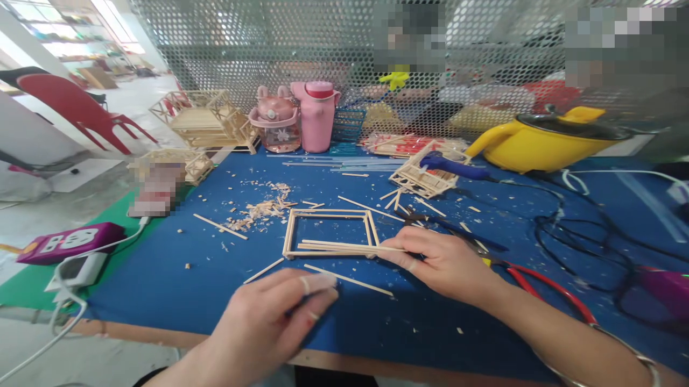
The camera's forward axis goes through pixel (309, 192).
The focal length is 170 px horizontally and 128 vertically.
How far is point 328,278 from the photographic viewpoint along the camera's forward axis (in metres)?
0.158

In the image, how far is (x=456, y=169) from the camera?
0.307 meters

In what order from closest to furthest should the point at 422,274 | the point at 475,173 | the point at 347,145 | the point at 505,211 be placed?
1. the point at 422,274
2. the point at 475,173
3. the point at 505,211
4. the point at 347,145

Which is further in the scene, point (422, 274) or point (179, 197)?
point (179, 197)

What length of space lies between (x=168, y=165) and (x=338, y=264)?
0.524 metres

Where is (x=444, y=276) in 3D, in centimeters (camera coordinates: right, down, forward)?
(13.5, 11.2, 16.9)

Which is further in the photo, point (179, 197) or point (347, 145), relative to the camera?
point (347, 145)

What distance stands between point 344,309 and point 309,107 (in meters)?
0.465

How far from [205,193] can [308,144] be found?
0.297 meters

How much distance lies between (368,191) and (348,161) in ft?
0.461

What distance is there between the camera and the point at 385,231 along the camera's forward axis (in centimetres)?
28.7

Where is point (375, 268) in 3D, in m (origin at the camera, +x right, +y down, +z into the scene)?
(0.094, 0.146, 0.244)

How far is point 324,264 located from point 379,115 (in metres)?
0.575

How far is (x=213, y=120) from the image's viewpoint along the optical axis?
0.435m

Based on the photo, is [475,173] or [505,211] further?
[505,211]

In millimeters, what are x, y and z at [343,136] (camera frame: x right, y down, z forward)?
(100, -220, 511)

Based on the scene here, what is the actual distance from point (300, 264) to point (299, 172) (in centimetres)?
26.3

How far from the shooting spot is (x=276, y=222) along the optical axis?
0.996 ft

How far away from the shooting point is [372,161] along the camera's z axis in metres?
0.451

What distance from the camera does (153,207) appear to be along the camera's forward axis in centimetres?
31.8

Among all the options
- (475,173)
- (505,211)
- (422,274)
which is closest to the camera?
(422,274)

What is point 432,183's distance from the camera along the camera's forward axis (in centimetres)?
33.4

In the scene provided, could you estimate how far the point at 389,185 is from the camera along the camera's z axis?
381 millimetres
